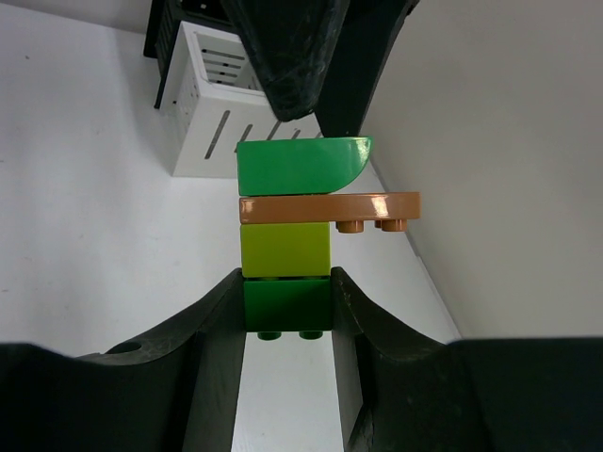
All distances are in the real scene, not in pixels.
Between the spot at pixel 169,341 and the spot at pixel 91,84, the distance is 0.48m.
The spot at pixel 101,379 sits 0.04m from the camera.
In this image, the depth of the spot at pixel 565,317 is roughly 0.43m.
In this photo, of the spot at pixel 146,230 and the spot at pixel 169,341, the more distant one is the spot at pixel 146,230.
The distance from the camera to the spot at pixel 203,385 is 0.08m.
Along the camera's viewing axis, the spot at pixel 91,84 is 0.45m out.
The spot at pixel 24,259 has a depth from the camera of 0.32m.
Measured in 3D, the distance from the spot at pixel 146,230 to the spot at pixel 203,385 is 0.34m.
